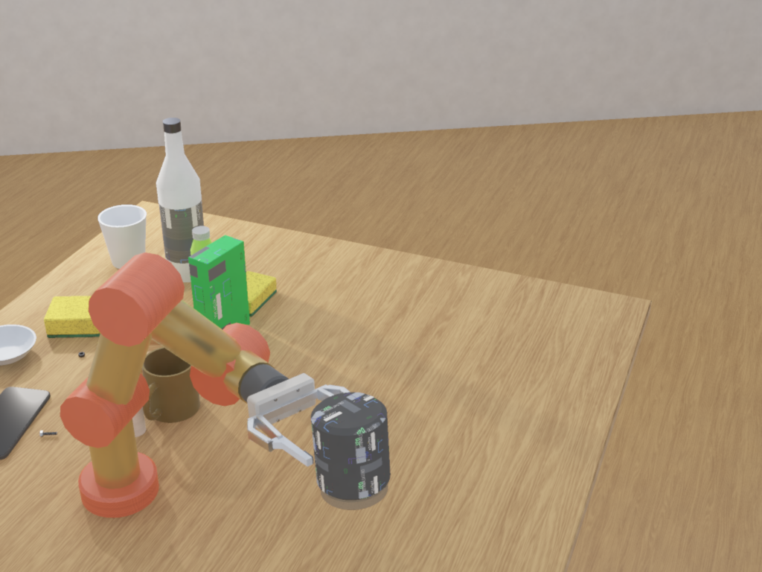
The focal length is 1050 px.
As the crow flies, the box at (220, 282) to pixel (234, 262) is 4 cm.
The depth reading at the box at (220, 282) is 170 cm.
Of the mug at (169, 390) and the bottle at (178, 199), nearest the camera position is the mug.
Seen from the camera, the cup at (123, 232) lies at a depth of 192 cm.
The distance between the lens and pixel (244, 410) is 161 cm.
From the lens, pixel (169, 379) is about 154 cm away.
